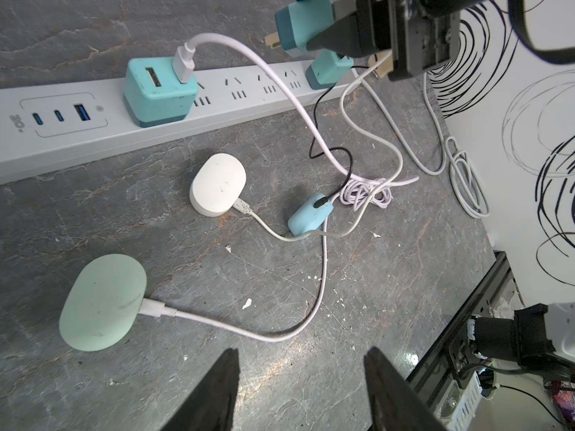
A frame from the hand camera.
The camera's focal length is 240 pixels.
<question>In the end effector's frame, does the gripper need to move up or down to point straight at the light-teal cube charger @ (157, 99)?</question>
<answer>up</answer>
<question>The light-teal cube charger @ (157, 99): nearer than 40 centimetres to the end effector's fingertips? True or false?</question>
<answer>true</answer>
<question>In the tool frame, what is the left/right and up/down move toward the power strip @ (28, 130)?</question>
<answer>left by 17.5 centimetres, then up by 6.5 centimetres</answer>
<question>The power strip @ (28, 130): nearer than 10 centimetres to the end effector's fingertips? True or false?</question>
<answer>false</answer>
